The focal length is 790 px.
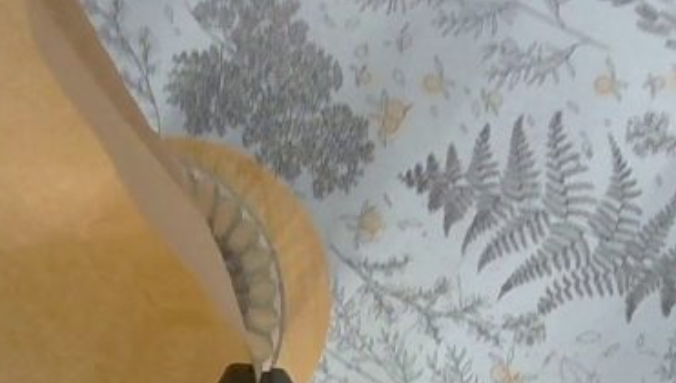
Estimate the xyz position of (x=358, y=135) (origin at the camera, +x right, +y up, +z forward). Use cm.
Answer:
(1.0, 2.9, 43.2)

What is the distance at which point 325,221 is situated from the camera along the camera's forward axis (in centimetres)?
42.7

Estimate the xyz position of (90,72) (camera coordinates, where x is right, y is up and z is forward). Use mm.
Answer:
(-45, 22, 142)

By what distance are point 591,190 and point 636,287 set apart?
55 mm

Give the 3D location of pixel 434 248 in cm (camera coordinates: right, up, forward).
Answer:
(5.0, -3.1, 42.5)

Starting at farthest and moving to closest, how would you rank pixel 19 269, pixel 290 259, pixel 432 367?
pixel 432 367
pixel 290 259
pixel 19 269

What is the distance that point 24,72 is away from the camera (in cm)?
13.3

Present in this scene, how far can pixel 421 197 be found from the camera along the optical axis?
42.8 centimetres

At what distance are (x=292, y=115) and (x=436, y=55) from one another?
82 mm

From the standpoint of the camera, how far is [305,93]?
434mm

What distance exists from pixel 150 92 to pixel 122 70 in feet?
0.07

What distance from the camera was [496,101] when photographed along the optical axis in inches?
17.03

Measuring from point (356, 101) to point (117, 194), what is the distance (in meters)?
0.29

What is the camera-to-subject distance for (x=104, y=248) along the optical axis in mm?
153

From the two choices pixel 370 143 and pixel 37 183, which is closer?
pixel 37 183

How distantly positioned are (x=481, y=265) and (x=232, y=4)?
195 mm

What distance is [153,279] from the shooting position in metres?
0.15

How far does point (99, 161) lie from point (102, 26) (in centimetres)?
32.0

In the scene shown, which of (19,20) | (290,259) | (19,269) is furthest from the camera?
(290,259)

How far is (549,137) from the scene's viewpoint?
16.94 inches

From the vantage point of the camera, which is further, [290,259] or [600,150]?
[600,150]

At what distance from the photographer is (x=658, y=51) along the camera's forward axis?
1.425 feet

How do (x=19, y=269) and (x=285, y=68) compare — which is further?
(x=285, y=68)
